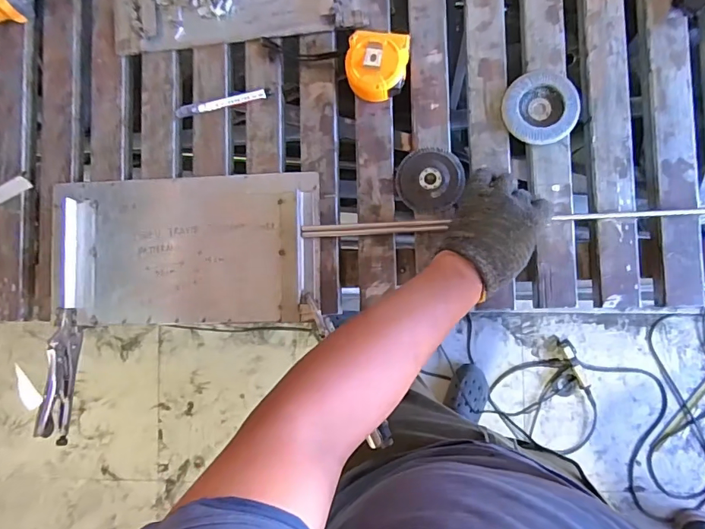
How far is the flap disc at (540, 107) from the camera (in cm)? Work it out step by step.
Edge pixels: (500, 108), (581, 108)
Real size across the view ≈ 10.3 cm
Apparent size = 581 - 500 = 81 px
Focal length ≈ 440 px
Depth = focal length · real size / apparent size = 440 · 10.3 / 81 = 56.0 cm
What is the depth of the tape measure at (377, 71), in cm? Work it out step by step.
Edge pixels: (377, 31), (377, 103)
Real size across the view ≈ 9.3 cm
Apparent size = 103 - 31 = 72 px
Depth = focal length · real size / apparent size = 440 · 9.3 / 72 = 56.8 cm
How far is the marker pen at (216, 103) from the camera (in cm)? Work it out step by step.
Edge pixels: (175, 114), (268, 93)
Real size across the view ≈ 13.1 cm
Apparent size = √((268 - 175)² + (114 - 93)²) = 95 px
Depth = focal length · real size / apparent size = 440 · 13.1 / 95 = 60.7 cm
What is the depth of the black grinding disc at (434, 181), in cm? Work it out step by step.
Edge pixels: (394, 181), (465, 181)
Real size across the view ≈ 9.3 cm
Apparent size = 465 - 394 = 71 px
Depth = focal length · real size / apparent size = 440 · 9.3 / 71 = 57.6 cm
